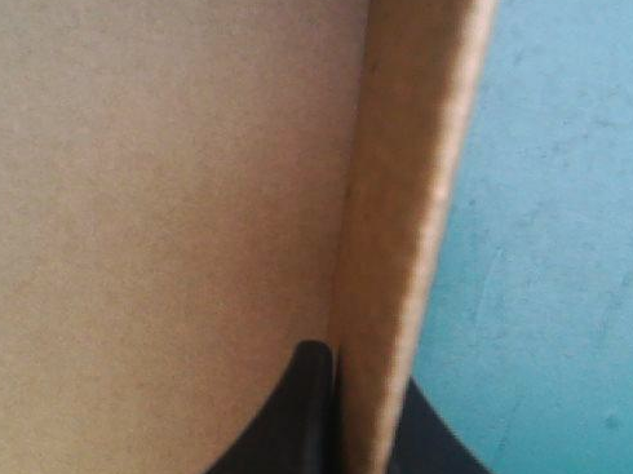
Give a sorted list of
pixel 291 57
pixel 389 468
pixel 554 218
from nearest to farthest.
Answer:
pixel 389 468 → pixel 291 57 → pixel 554 218

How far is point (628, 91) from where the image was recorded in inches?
7.71

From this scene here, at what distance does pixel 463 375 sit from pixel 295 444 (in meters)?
0.14

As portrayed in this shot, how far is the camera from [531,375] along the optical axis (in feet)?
0.69

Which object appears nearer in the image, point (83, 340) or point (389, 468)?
point (389, 468)

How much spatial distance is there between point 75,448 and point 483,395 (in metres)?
0.13

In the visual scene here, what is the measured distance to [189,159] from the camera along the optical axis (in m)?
0.17

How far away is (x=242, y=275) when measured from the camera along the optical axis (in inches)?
6.75

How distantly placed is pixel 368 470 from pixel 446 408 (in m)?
0.14

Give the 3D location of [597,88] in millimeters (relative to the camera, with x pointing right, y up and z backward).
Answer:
(88, 46, -196)

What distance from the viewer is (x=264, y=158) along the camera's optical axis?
0.17 meters

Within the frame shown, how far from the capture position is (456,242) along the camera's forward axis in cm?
20.6

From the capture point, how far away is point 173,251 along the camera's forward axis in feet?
0.56

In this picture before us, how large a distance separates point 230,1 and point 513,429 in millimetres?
160

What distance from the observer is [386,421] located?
0.291ft

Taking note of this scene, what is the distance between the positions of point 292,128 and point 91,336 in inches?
3.12

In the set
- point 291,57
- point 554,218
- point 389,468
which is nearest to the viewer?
point 389,468

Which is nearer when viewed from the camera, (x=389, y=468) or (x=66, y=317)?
(x=389, y=468)

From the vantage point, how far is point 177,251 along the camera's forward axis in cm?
17.1

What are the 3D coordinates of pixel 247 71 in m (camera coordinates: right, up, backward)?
(-0.017, 0.042, -0.160)

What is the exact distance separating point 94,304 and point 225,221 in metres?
0.04

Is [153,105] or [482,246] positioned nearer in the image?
[153,105]

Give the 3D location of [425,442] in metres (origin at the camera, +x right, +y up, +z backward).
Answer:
(0.014, -0.027, -0.085)
